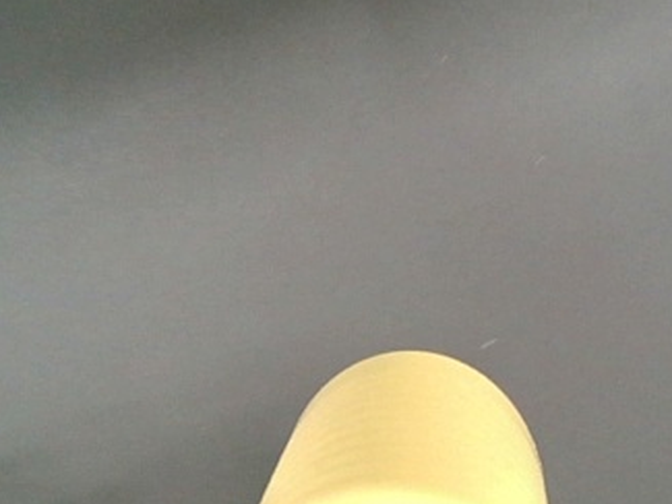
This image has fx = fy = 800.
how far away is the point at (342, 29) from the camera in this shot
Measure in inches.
19.2 in.
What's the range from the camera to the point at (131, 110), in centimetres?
51.1 cm.
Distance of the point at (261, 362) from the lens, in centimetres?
52.7 cm.
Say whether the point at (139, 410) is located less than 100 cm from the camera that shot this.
Yes.
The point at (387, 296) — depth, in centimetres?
51.1 cm.
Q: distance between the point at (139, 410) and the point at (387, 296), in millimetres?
182 mm.
